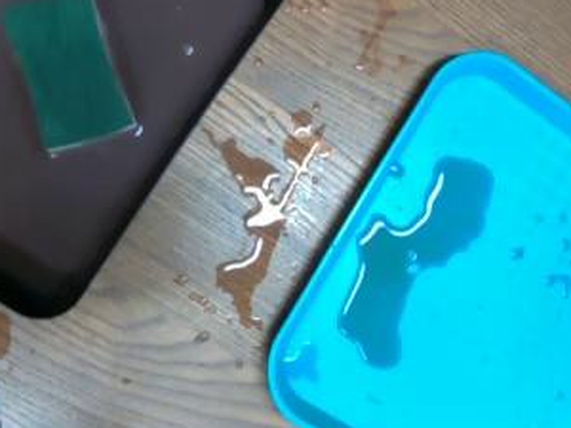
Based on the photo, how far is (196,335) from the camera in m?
0.43

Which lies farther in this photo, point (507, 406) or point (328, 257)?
point (507, 406)

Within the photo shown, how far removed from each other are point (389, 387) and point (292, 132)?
198mm

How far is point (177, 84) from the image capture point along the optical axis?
0.41 meters

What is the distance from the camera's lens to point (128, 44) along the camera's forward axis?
40.1 centimetres

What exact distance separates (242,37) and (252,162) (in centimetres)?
8.5

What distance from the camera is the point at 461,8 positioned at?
453mm

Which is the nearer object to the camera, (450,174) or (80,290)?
(80,290)

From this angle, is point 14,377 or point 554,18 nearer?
point 14,377

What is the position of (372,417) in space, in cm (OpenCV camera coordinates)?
(6.3, 14.8, 45.5)

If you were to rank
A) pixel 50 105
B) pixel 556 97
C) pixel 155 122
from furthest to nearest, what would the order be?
pixel 556 97 > pixel 155 122 > pixel 50 105

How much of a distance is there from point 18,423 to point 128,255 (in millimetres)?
127

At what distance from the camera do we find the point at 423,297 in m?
0.46

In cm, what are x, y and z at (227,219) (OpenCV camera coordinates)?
(-4.0, 0.4, 42.6)

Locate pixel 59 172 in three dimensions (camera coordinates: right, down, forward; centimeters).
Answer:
(-14.4, -2.7, 39.6)

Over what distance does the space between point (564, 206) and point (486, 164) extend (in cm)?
7.5

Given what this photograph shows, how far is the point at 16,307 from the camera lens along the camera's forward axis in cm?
38.6

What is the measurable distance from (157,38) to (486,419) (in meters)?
0.37

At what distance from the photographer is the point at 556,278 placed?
0.48 m

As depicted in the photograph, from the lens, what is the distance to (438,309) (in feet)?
1.51

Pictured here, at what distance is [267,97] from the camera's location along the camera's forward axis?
0.43 meters

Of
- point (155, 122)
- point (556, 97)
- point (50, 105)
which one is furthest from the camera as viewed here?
point (556, 97)

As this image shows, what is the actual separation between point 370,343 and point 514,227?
0.14 m
